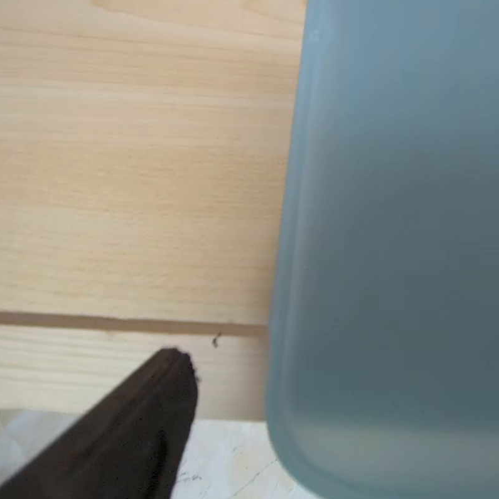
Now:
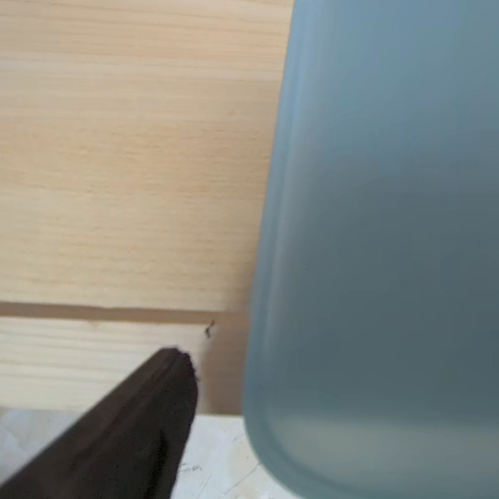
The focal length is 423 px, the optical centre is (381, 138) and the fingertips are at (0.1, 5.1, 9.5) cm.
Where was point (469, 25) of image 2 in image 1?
[458, 62]
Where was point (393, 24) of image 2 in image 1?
[389, 61]
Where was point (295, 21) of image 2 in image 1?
[305, 56]
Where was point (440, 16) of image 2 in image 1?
[432, 53]
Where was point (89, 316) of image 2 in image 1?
[106, 326]
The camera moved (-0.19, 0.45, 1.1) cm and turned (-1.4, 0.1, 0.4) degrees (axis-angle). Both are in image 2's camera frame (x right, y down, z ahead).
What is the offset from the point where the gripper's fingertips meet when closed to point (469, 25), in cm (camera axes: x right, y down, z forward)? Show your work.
In image 1: (458, 62)
Lens distortion: small
Without the rotation = (458, 62) rotated by (1.4, -0.1, -0.4) degrees = (457, 51)
Disparity in y = 51 - 25 = 26 px
Pixels from centre = 51 - 138 = -87 px
Depth = (focal length · move down - pixels from centre · move ahead) / disparity = (423 · 0.45 - (-87) · 1.1) / 26 = (190.35 - (-95.7)) / 26 = 286.05 / 26 = 11.0 cm
Right of the camera = (x - centre x) · depth / focal length = (469 - 381) · 11.0 / 423 = 2.3 cm
Down from the camera = (y - centre y) · depth / focal length = (25 - 138) · 11.0 / 423 = -2.9 cm
From the fingertips = (right, down, depth) - fingertips = (2.3, -2.9, 11.0) - (0.1, 5.1, 9.5) = (2.2, -8.0, 1.5) cm
If I closed now, would that point be between the fingertips? no
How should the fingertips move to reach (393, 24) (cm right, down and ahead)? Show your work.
In image 1: (389, 61)
Lens distortion: small
Without the rotation = (389, 61) rotated by (1.4, -0.1, -0.4) degrees = (388, 50)
Disparity in y = 50 - 24 = 26 px
Pixels from centre = 50 - 138 = -88 px
Depth = (focal length · move down - pixels from centre · move ahead) / disparity = (423 · 0.45 - (-88) · 1.1) / 26 = (190.35 - (-96.8)) / 26 = 287.15 / 26 = 11.0 cm
Right of the camera ≈ 0.3 cm
Down from the camera ≈ -2.8 cm
From the fingertips = (right, down, depth) - fingertips = (0.3, -2.8, 11.0) - (0.1, 5.1, 9.5) = (0.2, -7.9, 1.5) cm
If I closed now, would that point be between the fingertips? no
